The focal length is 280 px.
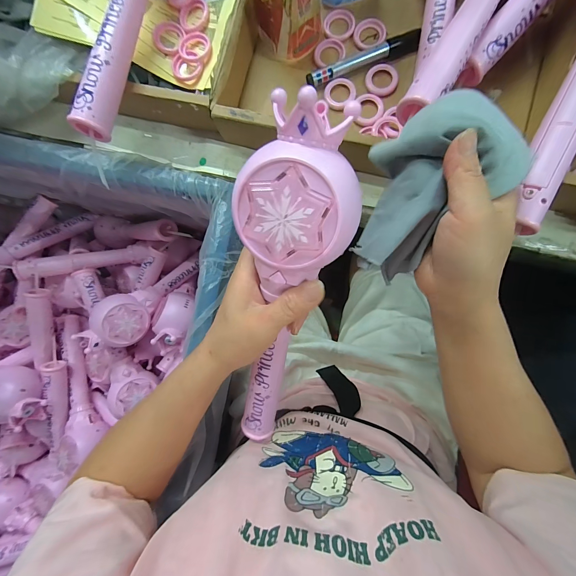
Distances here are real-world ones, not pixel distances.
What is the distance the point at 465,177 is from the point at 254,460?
0.986 ft

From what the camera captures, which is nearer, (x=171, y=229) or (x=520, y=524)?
(x=520, y=524)

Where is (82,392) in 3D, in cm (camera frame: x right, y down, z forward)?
(-38.6, 19.6, 51.7)

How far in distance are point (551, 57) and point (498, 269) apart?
0.30 m

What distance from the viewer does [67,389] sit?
1.642ft

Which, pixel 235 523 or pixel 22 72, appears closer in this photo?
pixel 235 523

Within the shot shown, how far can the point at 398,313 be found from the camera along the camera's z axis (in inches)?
17.39

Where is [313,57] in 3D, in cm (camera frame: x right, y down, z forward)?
(3.1, -28.1, 33.5)

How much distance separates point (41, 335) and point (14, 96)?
0.37 meters

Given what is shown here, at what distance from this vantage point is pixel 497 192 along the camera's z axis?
0.602 feet

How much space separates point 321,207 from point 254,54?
31.1 cm

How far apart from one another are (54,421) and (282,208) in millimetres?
591

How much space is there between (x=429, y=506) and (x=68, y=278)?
628 millimetres

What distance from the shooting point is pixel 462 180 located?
0.18m

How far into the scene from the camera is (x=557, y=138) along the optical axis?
0.748 ft

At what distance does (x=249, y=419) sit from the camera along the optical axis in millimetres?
289

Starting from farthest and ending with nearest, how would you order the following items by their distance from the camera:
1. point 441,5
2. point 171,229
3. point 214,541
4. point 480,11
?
point 171,229
point 441,5
point 480,11
point 214,541

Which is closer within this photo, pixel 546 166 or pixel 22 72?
pixel 546 166

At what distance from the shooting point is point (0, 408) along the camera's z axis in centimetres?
42.7

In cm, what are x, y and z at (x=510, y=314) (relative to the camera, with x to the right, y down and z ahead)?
(38.6, 4.7, 47.7)

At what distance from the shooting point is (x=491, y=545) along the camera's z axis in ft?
0.61

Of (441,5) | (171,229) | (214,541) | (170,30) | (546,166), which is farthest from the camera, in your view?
(171,229)

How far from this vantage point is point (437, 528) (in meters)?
0.19
